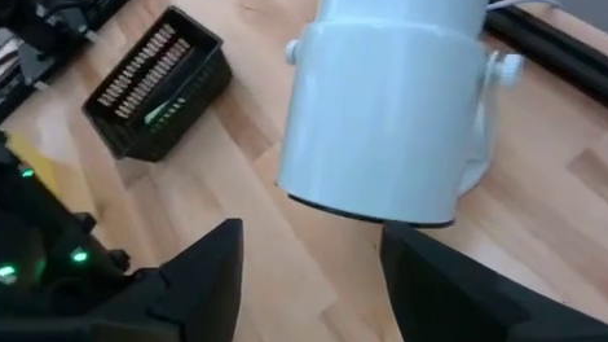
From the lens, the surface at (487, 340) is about 6 cm away.
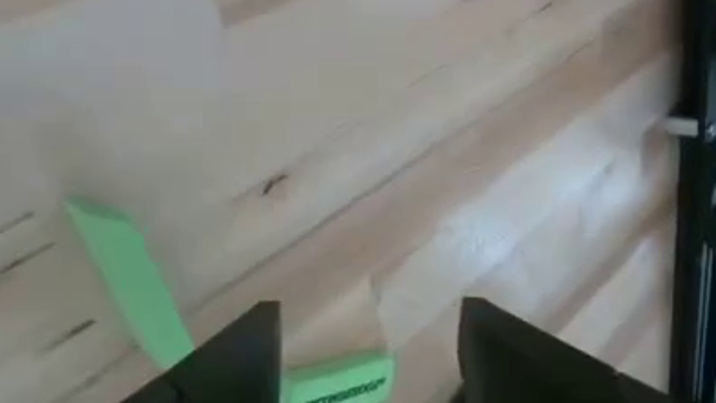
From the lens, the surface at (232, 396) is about 7 cm away.
